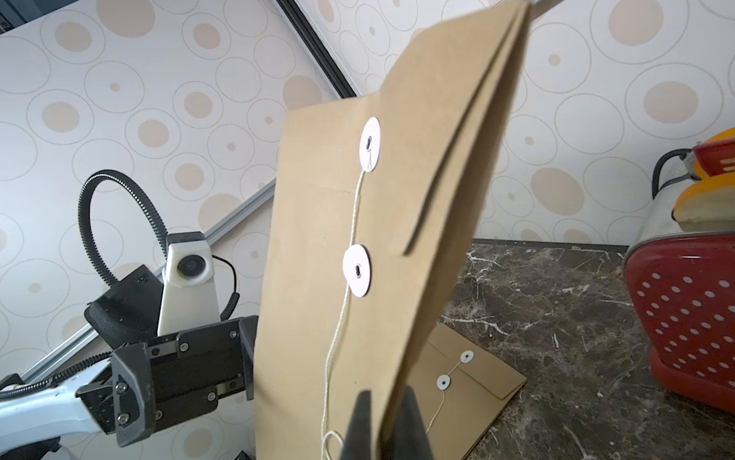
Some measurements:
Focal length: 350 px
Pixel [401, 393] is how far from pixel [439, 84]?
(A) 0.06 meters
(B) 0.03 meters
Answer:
A
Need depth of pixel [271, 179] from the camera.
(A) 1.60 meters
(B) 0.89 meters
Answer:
B
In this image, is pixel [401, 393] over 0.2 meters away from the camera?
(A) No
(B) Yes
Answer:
A
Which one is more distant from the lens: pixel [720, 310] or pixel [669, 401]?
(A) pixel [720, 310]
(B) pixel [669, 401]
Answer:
B
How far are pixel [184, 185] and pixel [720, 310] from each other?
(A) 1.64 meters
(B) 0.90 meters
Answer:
B
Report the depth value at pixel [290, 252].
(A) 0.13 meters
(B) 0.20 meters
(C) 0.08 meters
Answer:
B
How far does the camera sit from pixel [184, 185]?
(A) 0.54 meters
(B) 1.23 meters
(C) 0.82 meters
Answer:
C
